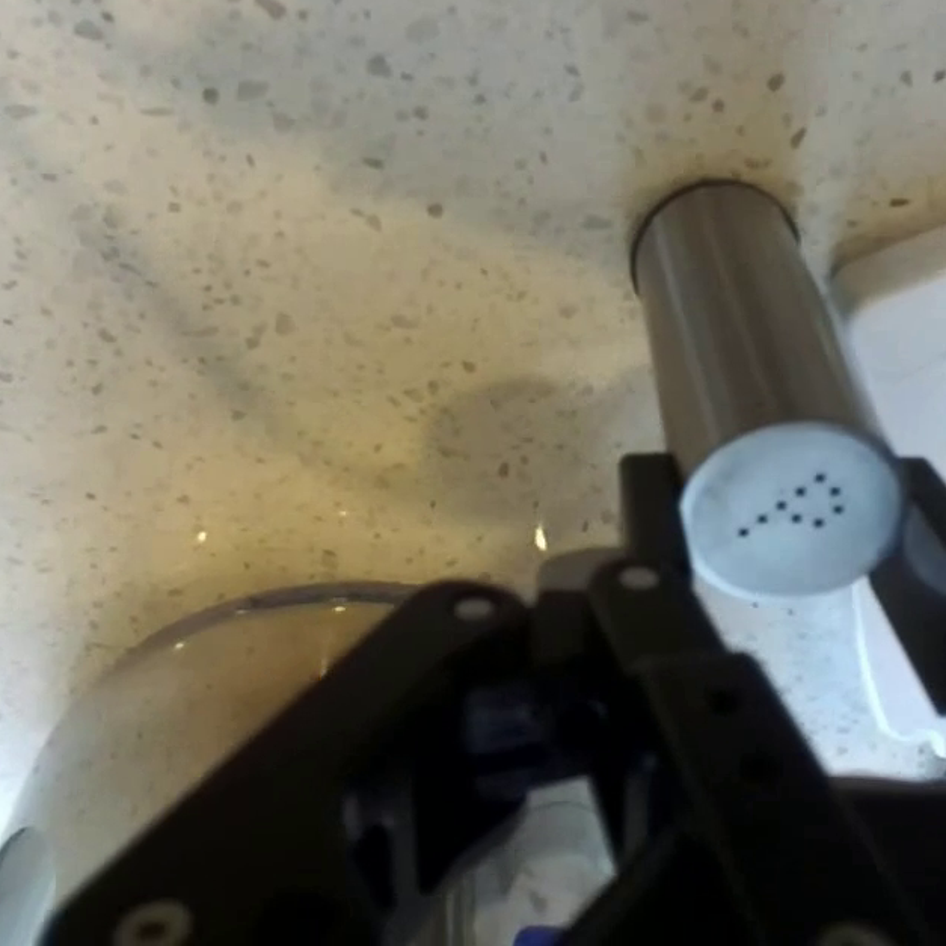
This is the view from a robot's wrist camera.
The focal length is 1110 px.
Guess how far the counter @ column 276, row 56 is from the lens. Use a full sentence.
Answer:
The counter @ column 276, row 56 appears at a camera distance of 195 millimetres.
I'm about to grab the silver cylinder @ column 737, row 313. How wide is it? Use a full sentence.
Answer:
To grasp the silver cylinder @ column 737, row 313, the gripper must open about 29 millimetres.
